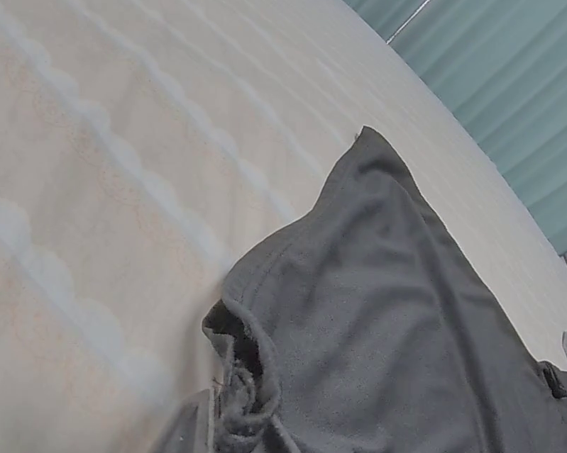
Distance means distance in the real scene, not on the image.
how far the point at column 148, row 298 from the point at column 556, row 229 Answer: 78in
How far is the point at column 370, row 3 from me, looking through this camera? Answer: 56in
How much distance separates the camera from the point at column 556, row 229? Answer: 62in
Range to the point at column 148, row 298? Answer: 6in
